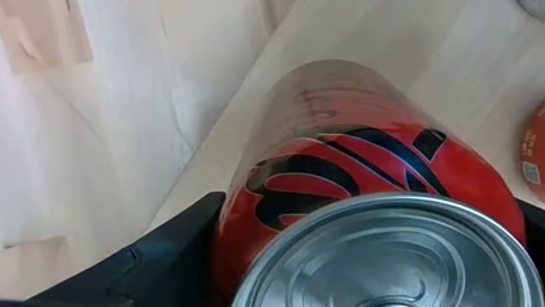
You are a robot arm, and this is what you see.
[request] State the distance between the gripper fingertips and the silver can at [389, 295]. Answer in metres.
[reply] 0.038 metres.
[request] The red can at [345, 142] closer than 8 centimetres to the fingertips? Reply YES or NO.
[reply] YES.
